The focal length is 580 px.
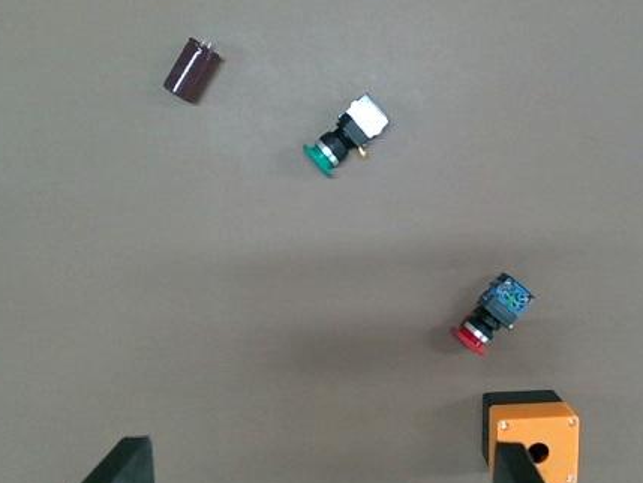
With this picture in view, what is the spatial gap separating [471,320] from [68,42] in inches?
18.15

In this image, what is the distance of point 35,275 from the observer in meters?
0.589

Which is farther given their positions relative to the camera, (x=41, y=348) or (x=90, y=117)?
(x=41, y=348)

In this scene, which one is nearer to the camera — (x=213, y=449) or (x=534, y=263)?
(x=534, y=263)

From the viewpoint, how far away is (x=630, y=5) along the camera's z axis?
0.519 m

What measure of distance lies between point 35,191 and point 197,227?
158 millimetres

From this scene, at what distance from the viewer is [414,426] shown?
1.950ft

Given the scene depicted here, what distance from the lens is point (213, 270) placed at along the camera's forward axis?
579mm

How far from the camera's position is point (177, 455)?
61.1 cm

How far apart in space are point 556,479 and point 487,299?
18.3 cm

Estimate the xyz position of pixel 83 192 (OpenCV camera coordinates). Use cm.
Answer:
(-22.7, -4.7, 57.4)

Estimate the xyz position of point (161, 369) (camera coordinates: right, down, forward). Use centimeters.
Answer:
(-16.0, 12.9, 59.8)

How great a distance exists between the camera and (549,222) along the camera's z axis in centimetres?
55.5

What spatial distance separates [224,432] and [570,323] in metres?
0.372

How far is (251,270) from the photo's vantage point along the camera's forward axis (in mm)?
577

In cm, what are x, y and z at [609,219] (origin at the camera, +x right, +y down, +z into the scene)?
(28.4, -2.1, 55.1)

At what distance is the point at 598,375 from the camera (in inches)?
22.67

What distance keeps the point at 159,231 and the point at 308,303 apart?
0.160 meters

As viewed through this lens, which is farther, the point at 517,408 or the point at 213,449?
the point at 213,449

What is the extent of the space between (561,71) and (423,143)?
0.482 ft

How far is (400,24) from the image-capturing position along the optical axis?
53.3 cm
